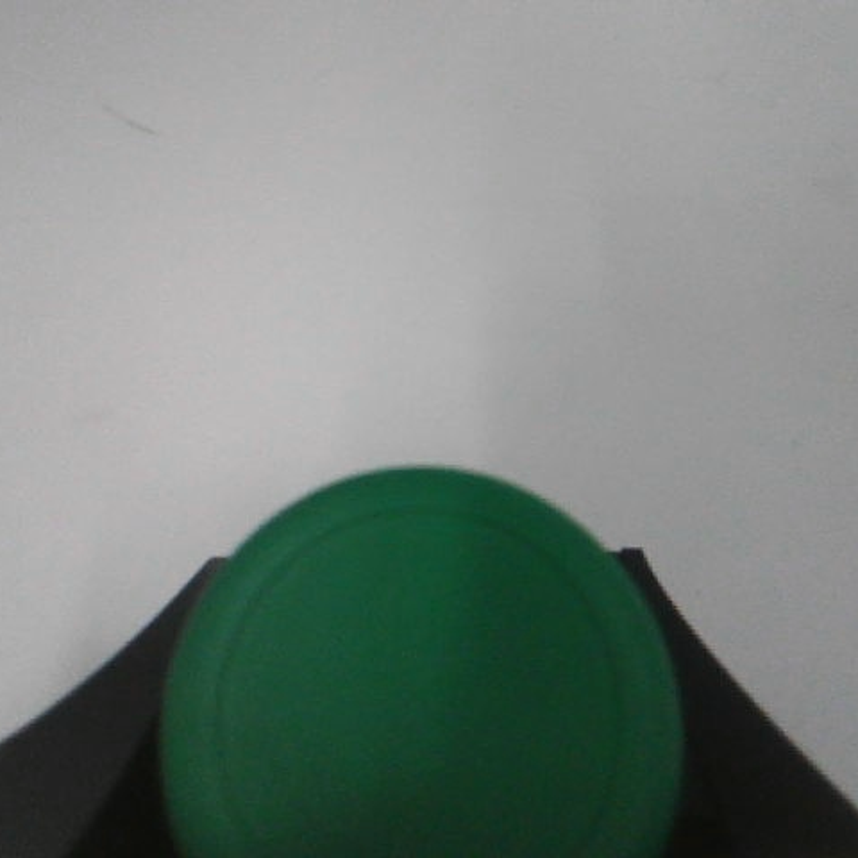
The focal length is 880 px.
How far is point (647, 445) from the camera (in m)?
0.164
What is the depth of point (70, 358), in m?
0.170
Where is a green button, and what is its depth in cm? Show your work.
Pixel: (428, 698)
Opposite edges: (172, 663), (669, 663)
Apparent span = 669 − 172 = 497 px
True span ≈ 4.2 cm
Distance = focal length × true span / apparent span = 880 × 4.2 / 497 = 7.4 cm
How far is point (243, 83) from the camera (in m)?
0.196
